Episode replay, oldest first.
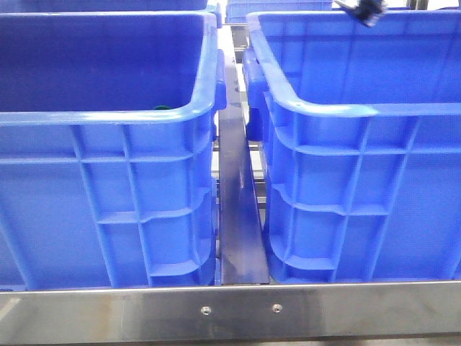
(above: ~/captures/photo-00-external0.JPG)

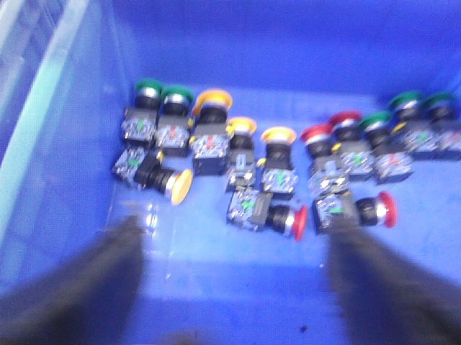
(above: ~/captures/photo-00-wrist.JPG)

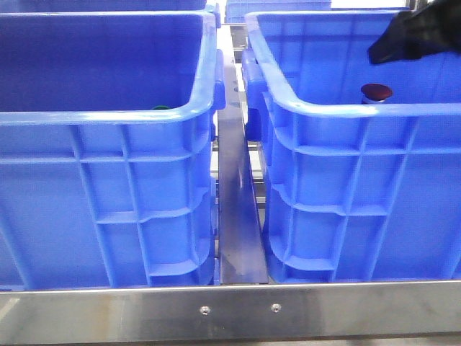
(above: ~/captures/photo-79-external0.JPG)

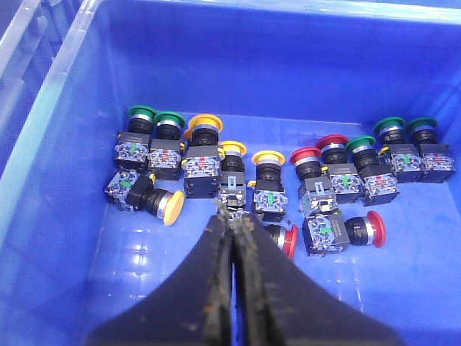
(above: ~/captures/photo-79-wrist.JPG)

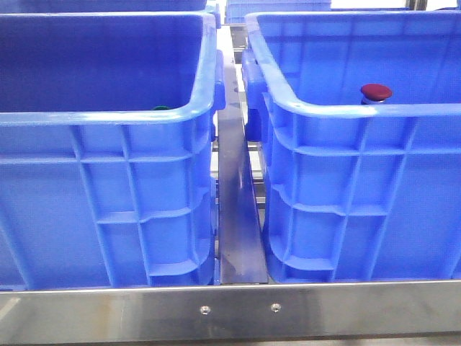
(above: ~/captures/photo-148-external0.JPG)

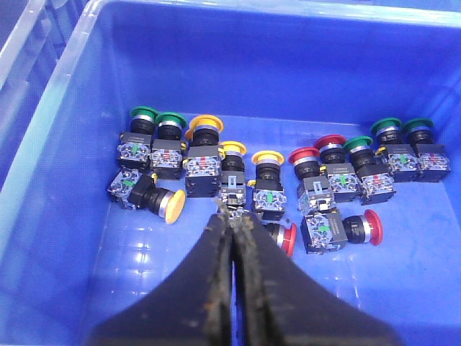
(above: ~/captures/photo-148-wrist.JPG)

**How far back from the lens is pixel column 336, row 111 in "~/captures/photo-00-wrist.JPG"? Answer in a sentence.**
From the lens, pixel column 336, row 111 in "~/captures/photo-00-wrist.JPG" is about 0.445 m away.

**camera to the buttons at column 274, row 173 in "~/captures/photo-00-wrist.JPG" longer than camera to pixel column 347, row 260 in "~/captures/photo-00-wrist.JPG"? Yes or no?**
yes

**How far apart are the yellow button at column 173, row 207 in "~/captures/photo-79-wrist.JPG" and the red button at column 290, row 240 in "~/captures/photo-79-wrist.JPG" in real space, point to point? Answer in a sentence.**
The Euclidean distance from the yellow button at column 173, row 207 in "~/captures/photo-79-wrist.JPG" to the red button at column 290, row 240 in "~/captures/photo-79-wrist.JPG" measures 0.123 m.

